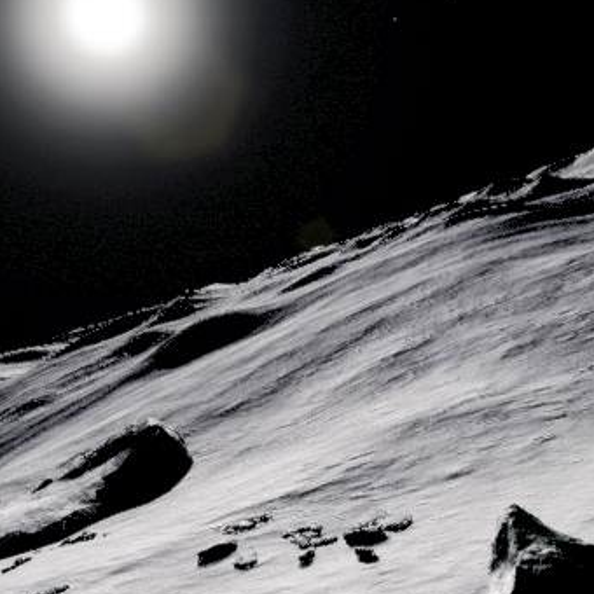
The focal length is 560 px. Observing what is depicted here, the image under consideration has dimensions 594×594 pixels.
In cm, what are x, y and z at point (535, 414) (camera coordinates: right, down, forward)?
(1168, 581, 2580)

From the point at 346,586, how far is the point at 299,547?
462 centimetres

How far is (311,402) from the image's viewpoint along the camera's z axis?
5626cm

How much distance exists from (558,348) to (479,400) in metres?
10.6

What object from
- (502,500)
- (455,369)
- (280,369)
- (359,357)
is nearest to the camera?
(502,500)

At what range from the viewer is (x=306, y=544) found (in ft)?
58.9

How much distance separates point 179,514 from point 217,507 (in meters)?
3.05

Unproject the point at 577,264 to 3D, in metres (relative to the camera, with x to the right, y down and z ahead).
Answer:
(33.57, -3.70, 62.54)

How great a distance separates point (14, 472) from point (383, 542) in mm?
79197

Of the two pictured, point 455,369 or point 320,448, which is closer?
point 320,448

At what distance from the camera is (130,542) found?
85.6ft

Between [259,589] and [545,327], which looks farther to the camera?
[545,327]

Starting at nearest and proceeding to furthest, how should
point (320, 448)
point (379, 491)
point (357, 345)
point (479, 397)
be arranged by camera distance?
point (379, 491) → point (479, 397) → point (320, 448) → point (357, 345)

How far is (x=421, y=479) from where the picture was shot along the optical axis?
22.2 m

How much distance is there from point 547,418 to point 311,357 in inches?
2170

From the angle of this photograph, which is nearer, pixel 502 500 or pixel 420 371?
pixel 502 500

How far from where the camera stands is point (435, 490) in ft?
67.1

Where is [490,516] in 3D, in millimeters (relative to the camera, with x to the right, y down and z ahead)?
(5867, 6640, 16139)

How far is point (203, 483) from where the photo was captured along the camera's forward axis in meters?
40.3

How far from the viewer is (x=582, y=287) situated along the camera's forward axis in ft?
170

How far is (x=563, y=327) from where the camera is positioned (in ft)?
139

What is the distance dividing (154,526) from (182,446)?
2478 cm

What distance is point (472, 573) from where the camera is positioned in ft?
40.4
